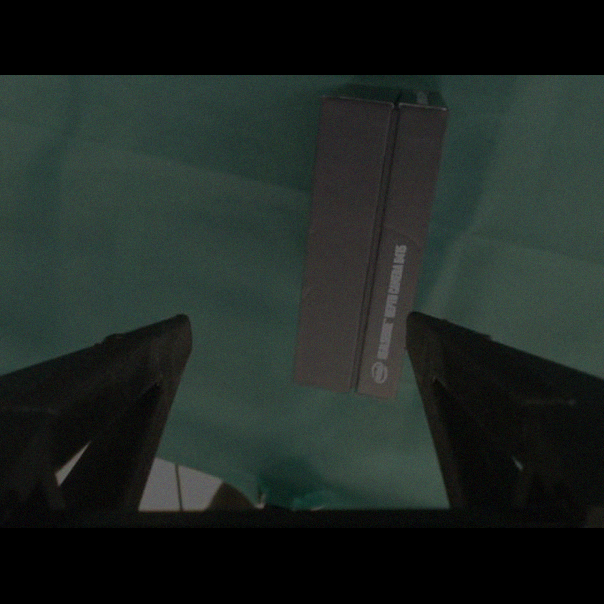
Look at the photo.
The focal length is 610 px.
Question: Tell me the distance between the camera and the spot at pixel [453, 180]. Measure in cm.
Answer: About 35.2 centimeters

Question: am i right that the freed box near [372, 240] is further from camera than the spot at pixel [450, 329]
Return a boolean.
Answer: True

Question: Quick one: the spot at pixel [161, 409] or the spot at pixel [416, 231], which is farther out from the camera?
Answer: The spot at pixel [416, 231]

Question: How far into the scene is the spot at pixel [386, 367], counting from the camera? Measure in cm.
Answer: About 30.7 centimeters

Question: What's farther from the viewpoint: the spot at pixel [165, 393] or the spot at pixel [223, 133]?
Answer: The spot at pixel [223, 133]

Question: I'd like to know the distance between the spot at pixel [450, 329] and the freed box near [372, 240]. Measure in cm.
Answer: About 15.0 centimeters

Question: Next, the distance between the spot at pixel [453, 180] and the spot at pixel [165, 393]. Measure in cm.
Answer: About 25.6 centimeters

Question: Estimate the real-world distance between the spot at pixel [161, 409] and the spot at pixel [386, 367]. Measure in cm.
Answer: About 18.0 centimeters

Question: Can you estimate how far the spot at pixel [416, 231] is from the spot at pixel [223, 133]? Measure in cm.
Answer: About 14.7 centimeters

